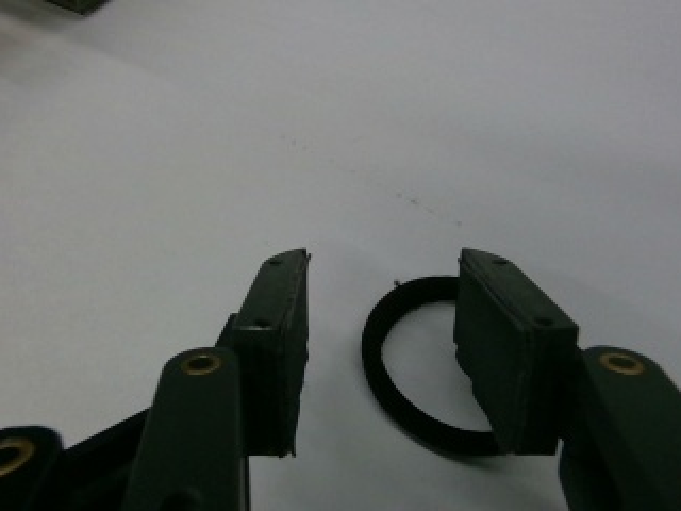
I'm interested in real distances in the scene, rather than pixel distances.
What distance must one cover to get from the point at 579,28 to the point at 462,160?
0.08m

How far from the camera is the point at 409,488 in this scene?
0.10 m

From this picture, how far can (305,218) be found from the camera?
5.62 inches

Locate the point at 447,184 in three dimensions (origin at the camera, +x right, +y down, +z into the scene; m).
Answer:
(0.034, -0.022, 0.144)

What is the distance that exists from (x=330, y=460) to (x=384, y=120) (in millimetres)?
110

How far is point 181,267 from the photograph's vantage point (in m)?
0.14

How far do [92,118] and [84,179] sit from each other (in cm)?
3.1

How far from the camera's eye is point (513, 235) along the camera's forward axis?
13.3 cm

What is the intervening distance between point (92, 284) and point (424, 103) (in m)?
0.12

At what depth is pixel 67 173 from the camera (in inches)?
6.39

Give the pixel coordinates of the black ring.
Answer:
(401,369)

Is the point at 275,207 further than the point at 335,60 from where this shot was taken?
No

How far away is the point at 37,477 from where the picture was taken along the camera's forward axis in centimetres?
5.1

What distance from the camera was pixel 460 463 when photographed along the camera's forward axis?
105mm

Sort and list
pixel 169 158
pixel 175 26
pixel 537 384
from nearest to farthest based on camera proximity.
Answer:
pixel 537 384 < pixel 169 158 < pixel 175 26

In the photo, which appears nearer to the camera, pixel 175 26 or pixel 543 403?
pixel 543 403

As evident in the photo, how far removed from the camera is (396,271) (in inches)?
5.14

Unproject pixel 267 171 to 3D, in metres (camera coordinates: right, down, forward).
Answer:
(-0.024, -0.028, 0.154)
